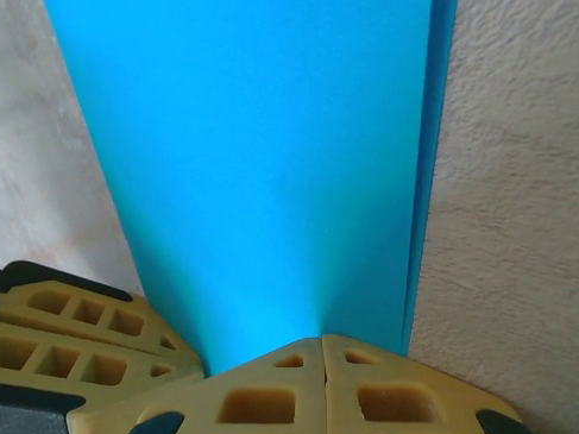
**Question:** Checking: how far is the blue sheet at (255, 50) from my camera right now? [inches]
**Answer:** 2.8 in

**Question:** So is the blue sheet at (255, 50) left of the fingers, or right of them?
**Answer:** left

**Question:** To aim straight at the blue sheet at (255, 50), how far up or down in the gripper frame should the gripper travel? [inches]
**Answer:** 2.3 in up

